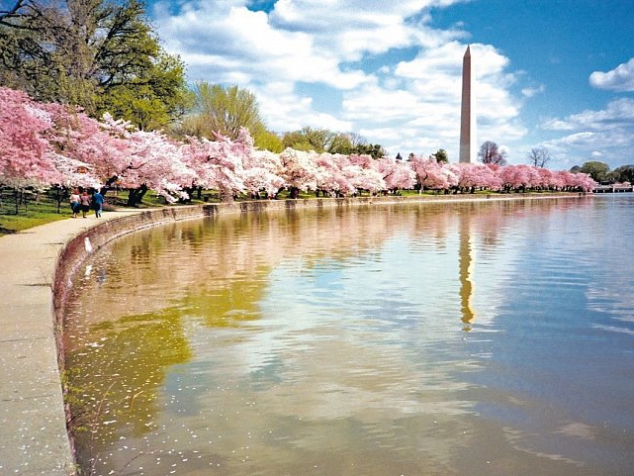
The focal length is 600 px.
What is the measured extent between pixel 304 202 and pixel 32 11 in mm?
37957

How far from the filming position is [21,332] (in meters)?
7.59

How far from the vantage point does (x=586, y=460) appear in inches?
223

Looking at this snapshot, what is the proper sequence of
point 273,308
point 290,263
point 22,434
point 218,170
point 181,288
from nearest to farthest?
1. point 22,434
2. point 273,308
3. point 181,288
4. point 290,263
5. point 218,170

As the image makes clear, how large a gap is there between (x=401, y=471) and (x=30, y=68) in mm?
24782

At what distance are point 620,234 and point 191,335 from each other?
27.7 m

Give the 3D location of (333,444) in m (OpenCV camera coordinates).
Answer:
(0.17, 2.07, 5.99)

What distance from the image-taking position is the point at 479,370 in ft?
27.3

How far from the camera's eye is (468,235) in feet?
99.0

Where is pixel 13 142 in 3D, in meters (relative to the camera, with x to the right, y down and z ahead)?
(-10.90, -3.45, 21.44)

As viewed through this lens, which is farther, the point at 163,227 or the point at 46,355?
the point at 163,227

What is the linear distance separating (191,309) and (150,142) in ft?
104

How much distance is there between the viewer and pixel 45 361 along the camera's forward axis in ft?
20.8

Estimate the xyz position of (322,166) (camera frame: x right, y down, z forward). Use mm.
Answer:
(767, -9194, 77126)

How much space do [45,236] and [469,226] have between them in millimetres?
24915

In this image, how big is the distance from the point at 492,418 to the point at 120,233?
2500 centimetres

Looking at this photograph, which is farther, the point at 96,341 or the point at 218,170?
the point at 218,170

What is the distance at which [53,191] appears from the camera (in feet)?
161

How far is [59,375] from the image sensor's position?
20.0ft

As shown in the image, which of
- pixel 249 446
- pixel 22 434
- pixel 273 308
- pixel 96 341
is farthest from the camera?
pixel 273 308

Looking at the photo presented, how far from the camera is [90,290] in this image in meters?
14.6

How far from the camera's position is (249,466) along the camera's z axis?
18.1ft

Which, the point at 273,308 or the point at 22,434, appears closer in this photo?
the point at 22,434
